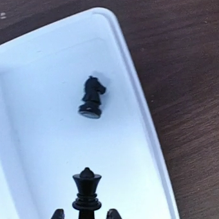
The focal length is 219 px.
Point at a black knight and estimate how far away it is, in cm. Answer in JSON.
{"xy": [92, 97], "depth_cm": 16.4}
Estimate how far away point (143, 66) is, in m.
0.173
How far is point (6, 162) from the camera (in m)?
0.176
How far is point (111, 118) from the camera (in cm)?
16.9
